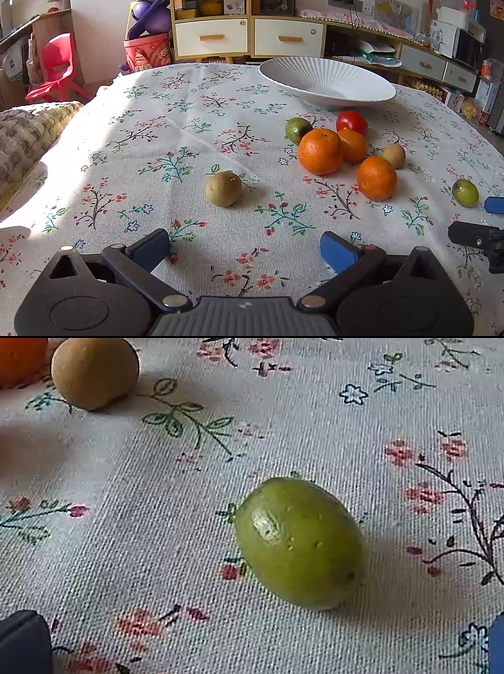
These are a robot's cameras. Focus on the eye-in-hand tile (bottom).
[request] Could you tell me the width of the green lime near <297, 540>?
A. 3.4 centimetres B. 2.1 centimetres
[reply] A
